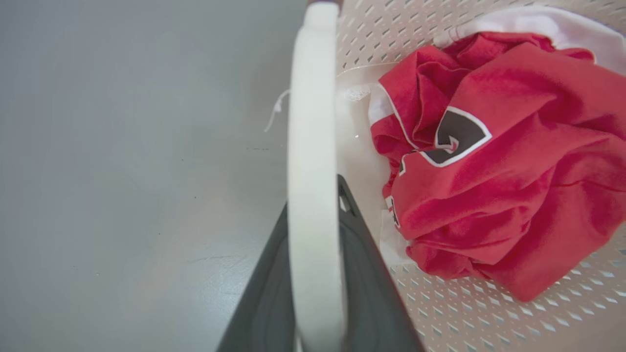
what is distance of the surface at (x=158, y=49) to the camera The depth is 18.3 cm.
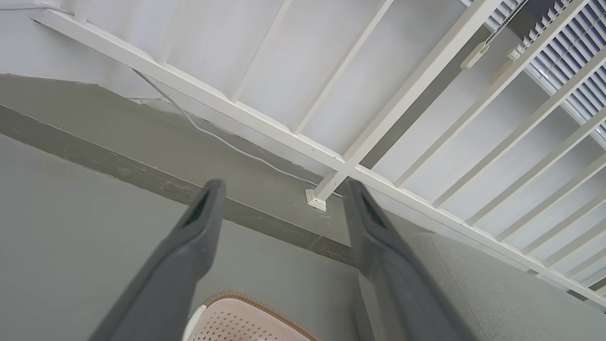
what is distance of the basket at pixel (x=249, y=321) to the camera The depth is 50.6 cm.
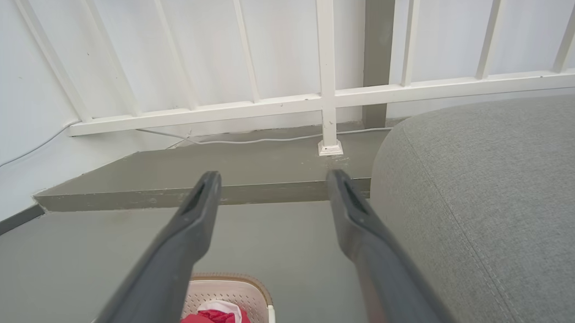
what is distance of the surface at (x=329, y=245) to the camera The depth is 65.5 cm.
